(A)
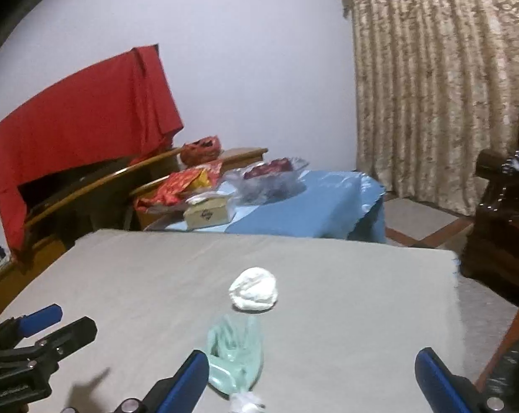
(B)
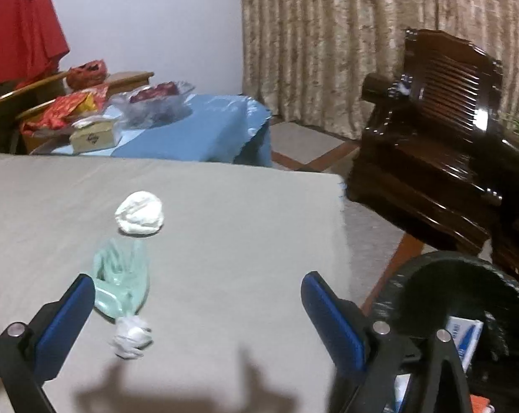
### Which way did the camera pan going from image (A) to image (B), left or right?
right

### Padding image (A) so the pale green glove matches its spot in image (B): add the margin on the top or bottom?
bottom

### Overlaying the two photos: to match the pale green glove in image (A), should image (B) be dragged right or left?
right

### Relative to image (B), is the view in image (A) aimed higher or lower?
higher

